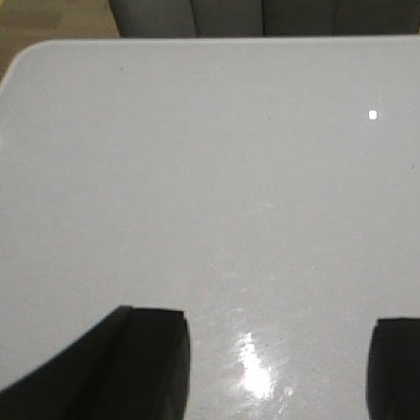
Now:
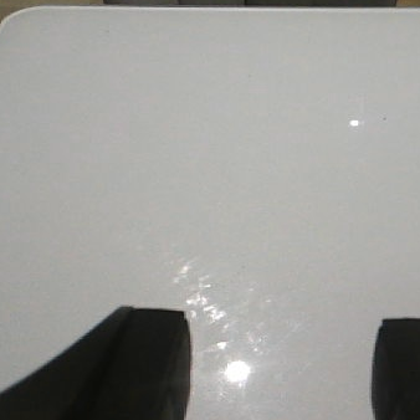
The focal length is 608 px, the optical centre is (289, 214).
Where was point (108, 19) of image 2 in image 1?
[121, 53]
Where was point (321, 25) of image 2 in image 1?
[339, 56]
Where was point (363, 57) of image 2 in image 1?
[383, 92]
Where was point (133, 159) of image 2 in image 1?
[147, 213]
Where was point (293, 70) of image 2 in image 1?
[311, 108]
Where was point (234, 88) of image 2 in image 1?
[249, 130]
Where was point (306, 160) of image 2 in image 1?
[325, 212]
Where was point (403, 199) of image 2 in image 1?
out of view
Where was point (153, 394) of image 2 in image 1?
on the gripper
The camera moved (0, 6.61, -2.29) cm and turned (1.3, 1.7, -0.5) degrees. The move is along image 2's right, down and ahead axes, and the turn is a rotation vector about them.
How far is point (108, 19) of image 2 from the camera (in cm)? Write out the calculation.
In image 1: (121, 53)
Lens distortion: small
Without the rotation = (121, 53) rotated by (-1.3, -1.7, 0.5) degrees = (104, 65)
Disparity in y = 65 - 19 = 46 px
Pixels from centre = 65 - 214 = -149 px
Depth = (focal length * move down - pixels from centre * move ahead) / disparity = (608 * 6.61 - (-149) * (-2.29)) / 46 = (4018.88 - 341.21) / 46 = 3677.67 / 46 = 79.9 cm
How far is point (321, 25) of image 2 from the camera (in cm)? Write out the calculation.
In image 1: (339, 56)
Lens distortion: small
Without the rotation = (339, 56) rotated by (-1.3, -1.7, 0.5) degrees = (322, 71)
Disparity in y = 71 - 25 = 46 px
Pixels from centre = 71 - 214 = -143 px
Depth = (focal length * move down - pixels from centre * move ahead) / disparity = (608 * 6.61 - (-143) * (-2.29)) / 46 = (4018.88 - 327.47) / 46 = 3691.41 / 46 = 80.2 cm
